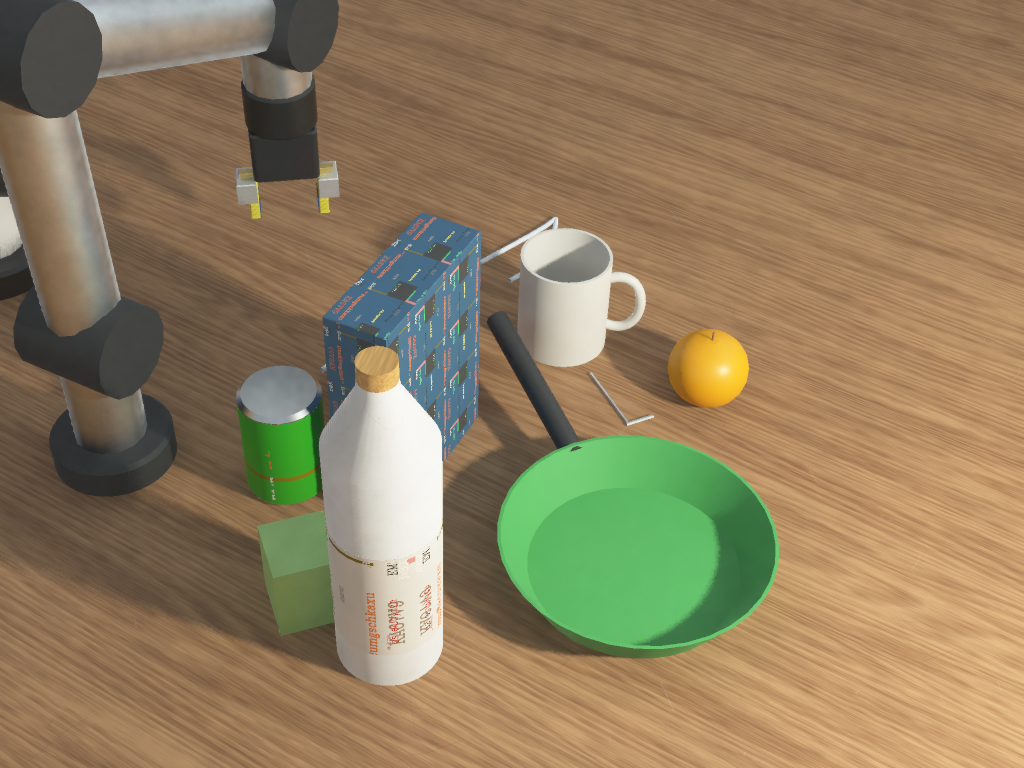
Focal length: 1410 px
What distance is there between the bottle seen at (384, 525) and the hex key seen at (616, 408)? Use a full sentence. -> As the crow flies, the bottle seen at (384, 525) to the hex key seen at (616, 408) is 1.4ft.
How far does the camera sit from the pan seen at (630, 533)? Use a full sentence. -> Seen from the camera, the pan seen at (630, 533) lies at a depth of 4.1ft.
The block seen at (297, 571) — depth? Use a full sentence. -> The estimated depth of the block seen at (297, 571) from the camera is 3.7ft.
The bottle seen at (384, 525) further away than the hex key seen at (616, 408)? Reply YES or NO. -> NO
Tell me the distance from the viewpoint to the point at (119, 108). Tell me briefly. -> The depth of the point at (119, 108) is 5.8ft.
